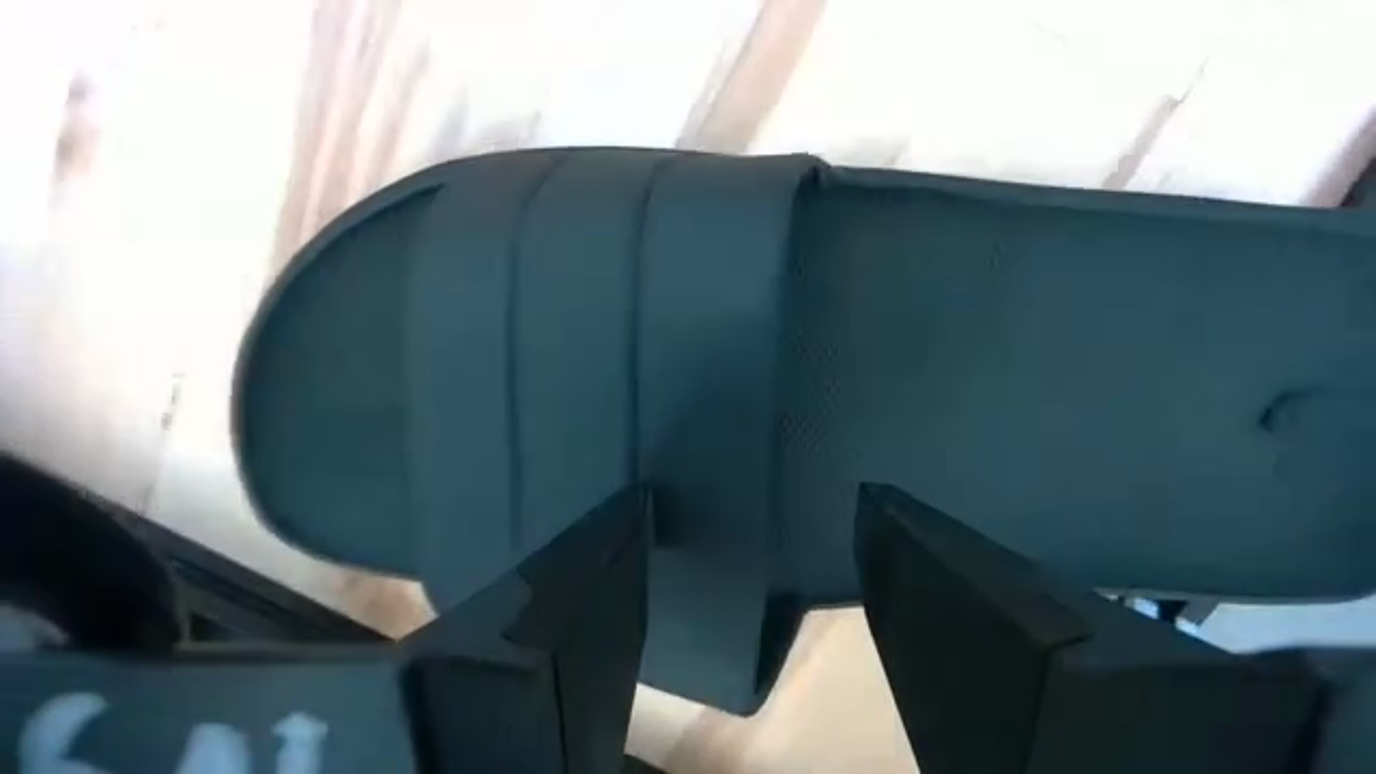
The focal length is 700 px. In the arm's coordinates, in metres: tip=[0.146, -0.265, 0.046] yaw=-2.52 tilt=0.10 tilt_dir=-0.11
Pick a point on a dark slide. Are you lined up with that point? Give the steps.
Dark slide: pixel (861, 366)
Going straight down, the gripper lands at: (757, 514)
Gap right in the picture ≈ 0.019 m
Gap up in the picture ≈ 0.018 m
Picture right, in the arm's axes = (cos(yaw), sin(yaw)) = (cos(-2.52), sin(-2.52)) = (-0.813, -0.582)
Picture up, in the arm's axes = (-sin(yaw), cos(yaw)) = (0.582, -0.813)
Move = gap right × picture right + gap up × picture up = 0.019 × (-0.813, -0.582) + 0.018 × (0.582, -0.813) = (-0.005, -0.026) m
New position = tip + move = (0.146, -0.265) + (-0.005, -0.026) = (0.141, -0.291) m
Distance to move = √((-0.005)² + (-0.026)²) = 0.026 m
Lined up (within 0.02 m)? 0.026 ≥ 0.02, so no
